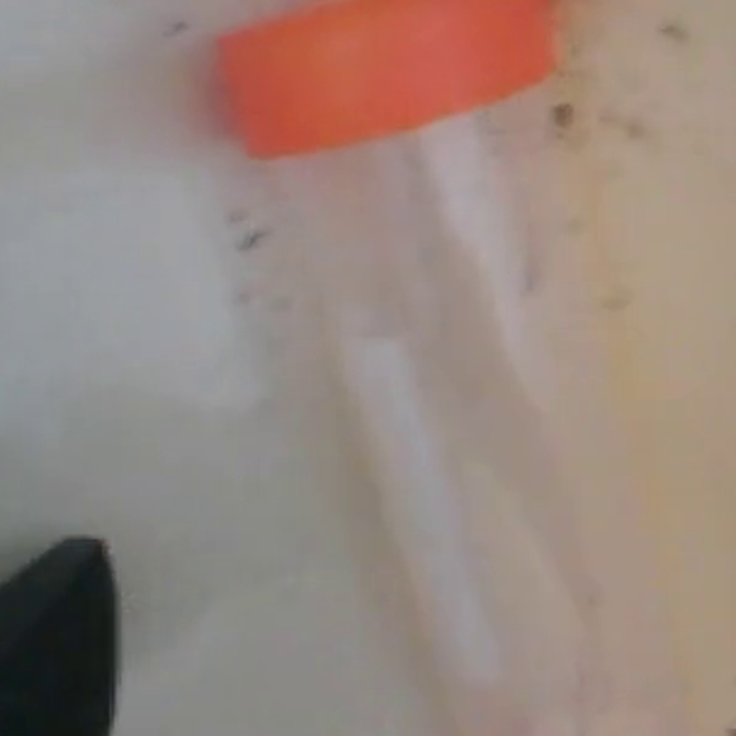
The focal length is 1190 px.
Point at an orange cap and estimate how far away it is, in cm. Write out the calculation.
Pixel: (377, 61)
Edges: (228, 101), (552, 15)
Apparent size = √((552 − 228)² + (101 − 15)²) = 335 px
Real size ≈ 3.4 cm
Distance = focal length × real size / apparent size = 1190 × 3.4 / 335 = 12.1 cm
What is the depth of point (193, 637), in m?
0.129
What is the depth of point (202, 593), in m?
0.129
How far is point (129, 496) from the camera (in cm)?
12.4
